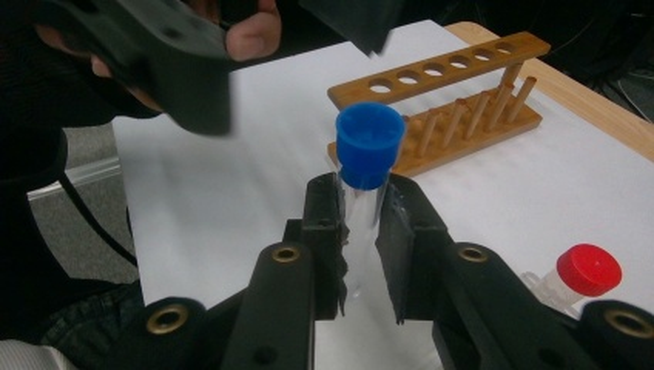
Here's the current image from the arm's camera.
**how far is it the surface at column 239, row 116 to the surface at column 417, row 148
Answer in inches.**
8.4

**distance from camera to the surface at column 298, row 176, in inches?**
13.5

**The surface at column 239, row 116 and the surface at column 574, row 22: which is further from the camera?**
surface at column 574, row 22

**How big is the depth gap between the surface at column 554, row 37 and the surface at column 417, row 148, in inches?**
38.7

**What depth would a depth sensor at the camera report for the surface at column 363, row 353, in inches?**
9.3

